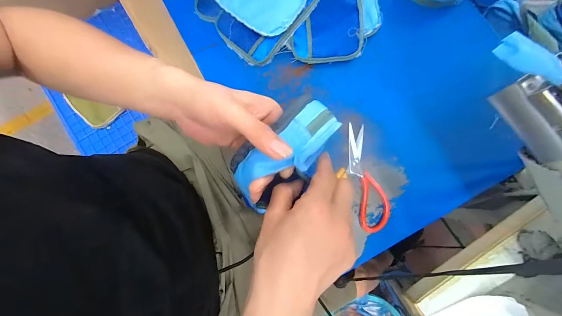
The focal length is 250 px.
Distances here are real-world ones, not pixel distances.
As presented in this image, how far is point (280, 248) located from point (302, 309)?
0.053m

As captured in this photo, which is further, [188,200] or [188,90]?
[188,200]

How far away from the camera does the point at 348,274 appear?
43.9cm

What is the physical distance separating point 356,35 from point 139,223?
1.558 feet

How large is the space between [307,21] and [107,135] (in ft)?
2.301

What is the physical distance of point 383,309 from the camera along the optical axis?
2.668 ft

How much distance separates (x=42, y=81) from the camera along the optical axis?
0.283m

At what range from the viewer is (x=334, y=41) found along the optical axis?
1.590 feet

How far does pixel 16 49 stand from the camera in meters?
0.257

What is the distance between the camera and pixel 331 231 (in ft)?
0.731

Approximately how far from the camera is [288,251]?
219 mm

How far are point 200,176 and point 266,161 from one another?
0.245 m

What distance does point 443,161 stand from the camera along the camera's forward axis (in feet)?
2.037

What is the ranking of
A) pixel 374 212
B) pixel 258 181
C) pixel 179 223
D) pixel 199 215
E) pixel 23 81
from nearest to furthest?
pixel 258 181 → pixel 179 223 → pixel 199 215 → pixel 374 212 → pixel 23 81

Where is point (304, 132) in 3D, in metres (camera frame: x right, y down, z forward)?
(0.024, -0.026, 0.260)

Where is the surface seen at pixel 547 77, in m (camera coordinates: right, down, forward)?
(0.221, -0.067, 0.212)

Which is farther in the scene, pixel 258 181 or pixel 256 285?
pixel 258 181

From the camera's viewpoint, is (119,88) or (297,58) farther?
(297,58)

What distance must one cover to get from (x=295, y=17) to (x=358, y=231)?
1.332ft

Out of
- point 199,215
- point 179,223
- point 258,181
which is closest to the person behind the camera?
point 258,181

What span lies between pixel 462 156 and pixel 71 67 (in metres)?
0.730

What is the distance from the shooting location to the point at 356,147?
474 mm

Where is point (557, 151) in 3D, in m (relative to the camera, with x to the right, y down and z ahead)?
(0.250, -0.006, 0.230)
